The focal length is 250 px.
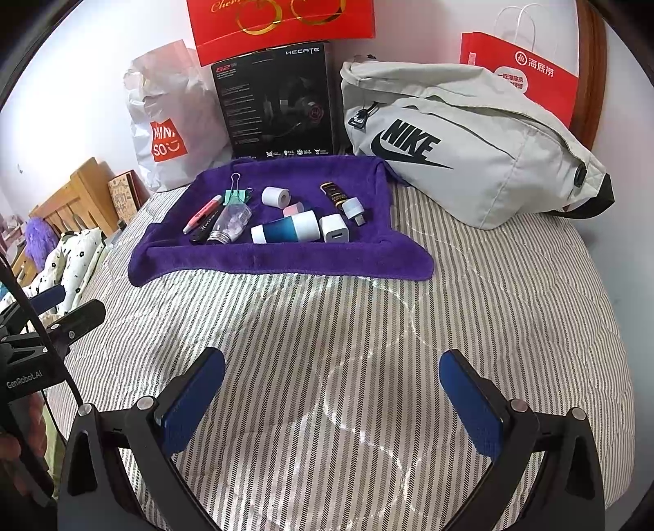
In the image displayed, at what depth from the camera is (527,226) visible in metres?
0.301

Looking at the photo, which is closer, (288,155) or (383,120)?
(383,120)

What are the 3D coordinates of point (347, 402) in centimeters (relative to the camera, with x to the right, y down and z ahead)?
(1.2, 10.3, 19.0)

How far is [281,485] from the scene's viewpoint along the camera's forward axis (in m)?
0.147

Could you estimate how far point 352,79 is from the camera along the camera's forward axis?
289 mm

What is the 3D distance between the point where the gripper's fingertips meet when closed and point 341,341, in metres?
0.100

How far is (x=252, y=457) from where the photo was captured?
0.532 feet

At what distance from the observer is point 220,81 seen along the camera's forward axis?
1.051 feet

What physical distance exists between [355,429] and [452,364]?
0.395 ft

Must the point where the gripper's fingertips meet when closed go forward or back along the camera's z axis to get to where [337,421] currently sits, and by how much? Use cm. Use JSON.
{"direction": "forward", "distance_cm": 5.1}

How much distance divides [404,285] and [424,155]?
0.182 m

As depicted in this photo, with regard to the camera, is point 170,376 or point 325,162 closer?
point 170,376

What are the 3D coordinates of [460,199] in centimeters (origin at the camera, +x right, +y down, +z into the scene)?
(16.7, -10.2, 28.7)

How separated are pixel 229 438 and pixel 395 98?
1.574 ft

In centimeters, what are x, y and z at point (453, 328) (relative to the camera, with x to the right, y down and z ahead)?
(11.7, 5.0, 22.2)

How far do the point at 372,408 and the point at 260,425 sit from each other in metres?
0.095

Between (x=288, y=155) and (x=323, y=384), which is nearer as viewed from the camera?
(x=323, y=384)

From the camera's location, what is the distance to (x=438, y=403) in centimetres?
18.0

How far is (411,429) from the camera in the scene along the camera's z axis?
0.169 m

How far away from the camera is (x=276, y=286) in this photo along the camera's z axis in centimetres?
27.2

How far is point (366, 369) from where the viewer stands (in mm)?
207

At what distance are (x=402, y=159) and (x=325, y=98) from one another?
178 mm

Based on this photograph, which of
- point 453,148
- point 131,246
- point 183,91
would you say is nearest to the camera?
point 453,148

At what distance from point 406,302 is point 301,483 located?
195mm

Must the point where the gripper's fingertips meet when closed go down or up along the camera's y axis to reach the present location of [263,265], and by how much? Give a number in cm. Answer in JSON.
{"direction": "up", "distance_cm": 5.0}

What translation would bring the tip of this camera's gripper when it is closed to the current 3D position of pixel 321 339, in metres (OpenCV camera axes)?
(-0.011, 0.021, 0.100)

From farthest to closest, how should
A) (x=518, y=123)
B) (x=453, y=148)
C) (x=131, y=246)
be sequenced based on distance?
(x=131, y=246)
(x=453, y=148)
(x=518, y=123)
